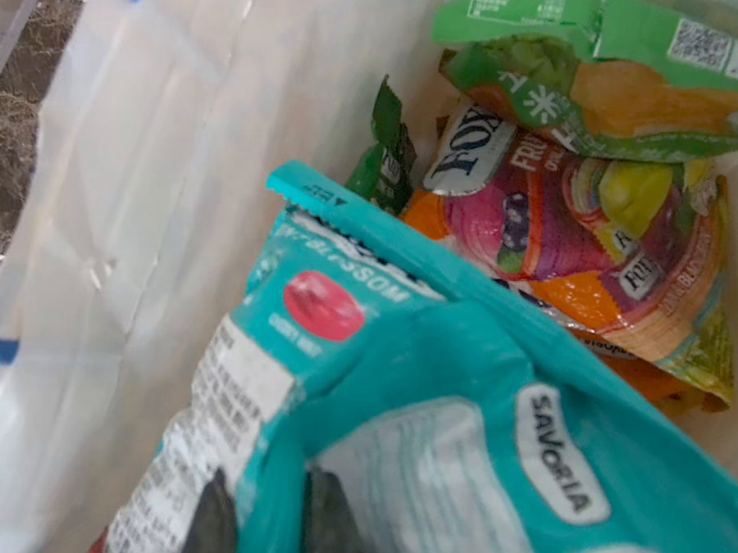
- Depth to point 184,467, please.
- 9.6 centimeters
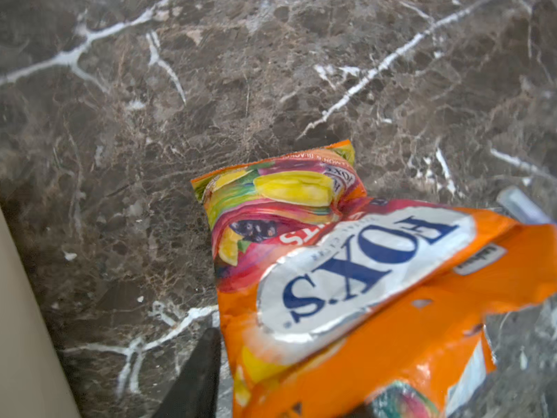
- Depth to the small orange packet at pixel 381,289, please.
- 7.5 centimeters
